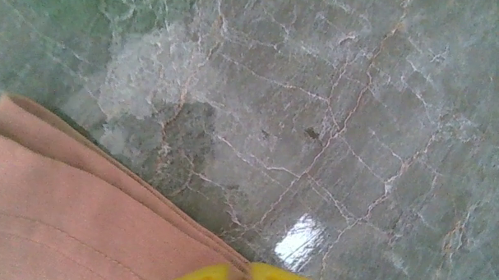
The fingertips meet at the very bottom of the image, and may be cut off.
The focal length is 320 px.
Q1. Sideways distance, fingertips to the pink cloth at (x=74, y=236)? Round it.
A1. Left by 5 cm.

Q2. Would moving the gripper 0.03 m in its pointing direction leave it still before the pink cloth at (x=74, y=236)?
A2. No.

